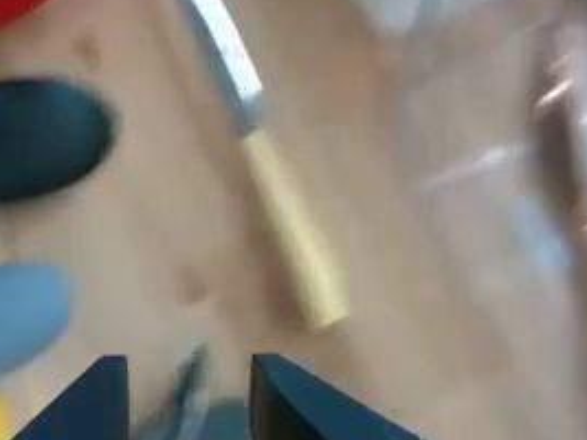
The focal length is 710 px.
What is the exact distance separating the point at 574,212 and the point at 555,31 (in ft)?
0.341

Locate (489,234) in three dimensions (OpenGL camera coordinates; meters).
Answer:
(0.101, -0.009, -0.413)

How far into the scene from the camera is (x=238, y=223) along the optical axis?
38.7cm

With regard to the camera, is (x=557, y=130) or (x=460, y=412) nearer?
(x=460, y=412)

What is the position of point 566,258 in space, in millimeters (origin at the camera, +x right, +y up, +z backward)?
(140, -22, -416)

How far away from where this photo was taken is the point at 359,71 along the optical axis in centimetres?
42.1

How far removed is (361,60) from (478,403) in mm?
195

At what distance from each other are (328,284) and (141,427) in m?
0.120

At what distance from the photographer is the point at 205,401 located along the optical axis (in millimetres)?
360

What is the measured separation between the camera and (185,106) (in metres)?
0.397

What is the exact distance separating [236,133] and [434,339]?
0.151m

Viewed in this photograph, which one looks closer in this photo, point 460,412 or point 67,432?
point 67,432

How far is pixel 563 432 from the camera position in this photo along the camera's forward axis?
39.5 cm

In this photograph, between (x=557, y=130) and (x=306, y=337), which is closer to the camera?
(x=306, y=337)

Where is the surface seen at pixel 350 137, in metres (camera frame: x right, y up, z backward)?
(0.029, 0.044, -0.411)

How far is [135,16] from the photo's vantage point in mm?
403

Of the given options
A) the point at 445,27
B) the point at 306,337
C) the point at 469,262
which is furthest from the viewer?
the point at 445,27

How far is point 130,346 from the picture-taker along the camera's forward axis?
360mm

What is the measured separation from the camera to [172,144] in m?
0.390

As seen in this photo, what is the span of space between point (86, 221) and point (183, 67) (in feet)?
0.336

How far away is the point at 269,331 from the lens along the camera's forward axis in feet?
1.237

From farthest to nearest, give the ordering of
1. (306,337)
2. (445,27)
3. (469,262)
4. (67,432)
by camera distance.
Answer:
(445,27)
(469,262)
(306,337)
(67,432)

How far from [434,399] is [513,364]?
4.6 centimetres
